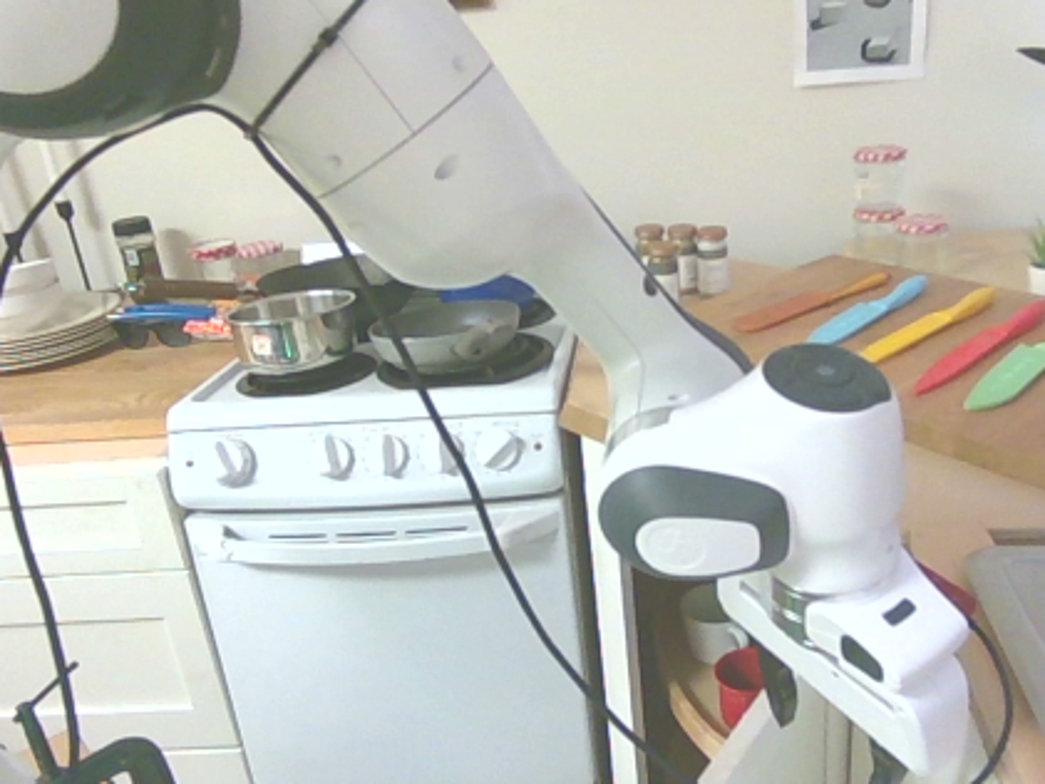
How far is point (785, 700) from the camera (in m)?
0.73
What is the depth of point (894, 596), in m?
0.58
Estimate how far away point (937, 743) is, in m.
0.57
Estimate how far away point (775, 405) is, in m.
0.52
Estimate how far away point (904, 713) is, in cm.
58.1
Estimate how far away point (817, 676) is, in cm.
65.2
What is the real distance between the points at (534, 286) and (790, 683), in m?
0.36
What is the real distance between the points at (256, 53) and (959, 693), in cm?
50.6
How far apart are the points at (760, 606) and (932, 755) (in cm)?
14.9
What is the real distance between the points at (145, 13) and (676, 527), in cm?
35.0
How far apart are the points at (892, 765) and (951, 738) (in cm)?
8.4
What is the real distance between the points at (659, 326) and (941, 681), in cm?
27.1
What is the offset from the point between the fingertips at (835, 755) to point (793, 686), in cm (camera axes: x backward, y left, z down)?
-0.6, 3.0, -5.0
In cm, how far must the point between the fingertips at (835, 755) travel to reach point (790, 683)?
6.2
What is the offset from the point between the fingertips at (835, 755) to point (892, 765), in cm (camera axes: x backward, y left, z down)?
7.1, -2.1, -2.0
